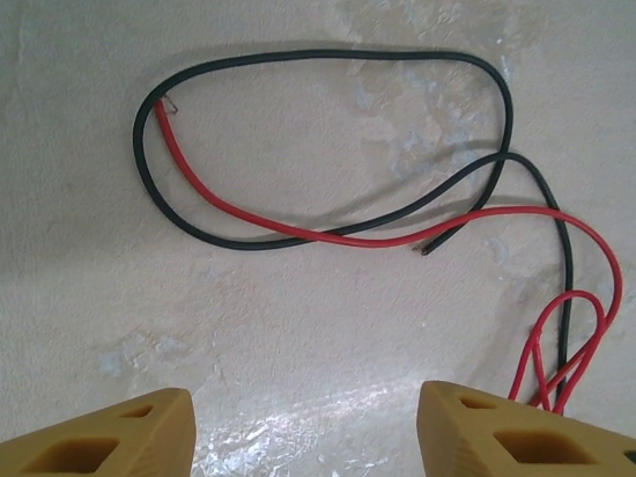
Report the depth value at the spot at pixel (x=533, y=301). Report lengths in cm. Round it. around 21 centimetres
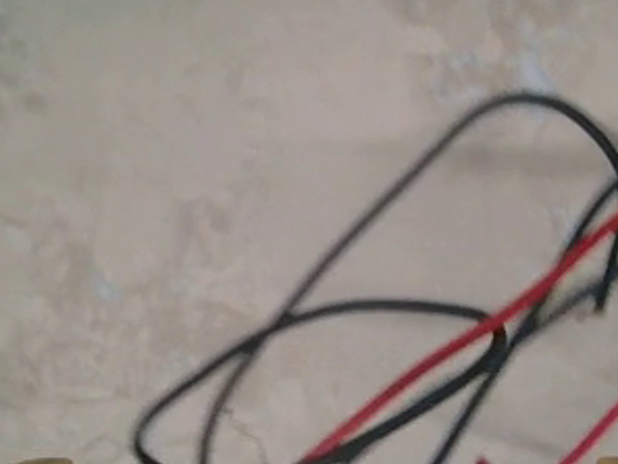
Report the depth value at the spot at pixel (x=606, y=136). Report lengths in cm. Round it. around 23 centimetres
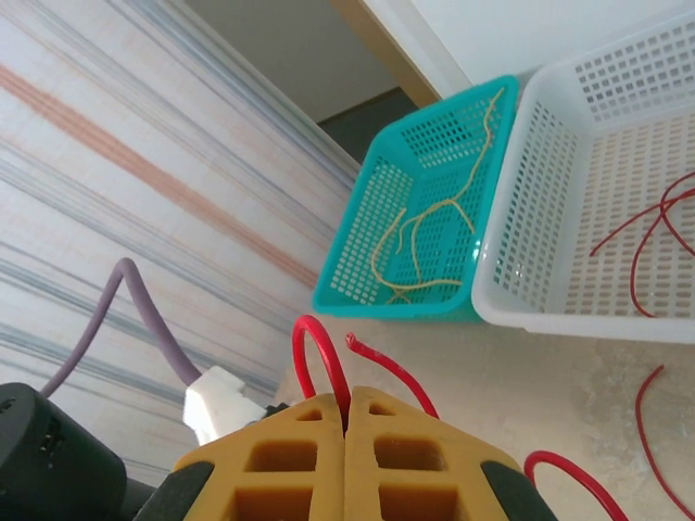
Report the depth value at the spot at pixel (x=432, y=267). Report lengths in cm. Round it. around 62 centimetres
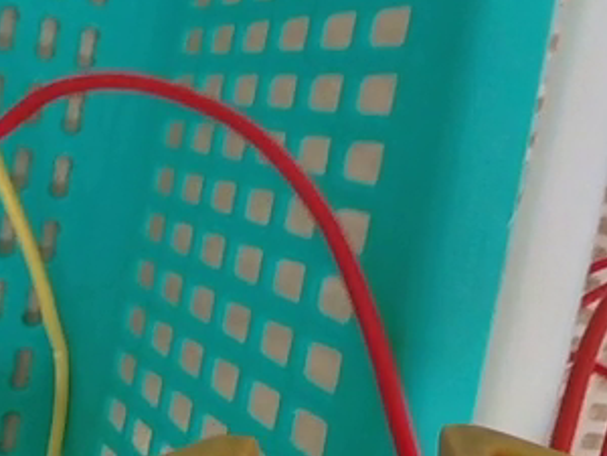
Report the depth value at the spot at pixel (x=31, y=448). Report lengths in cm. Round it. around 19 centimetres
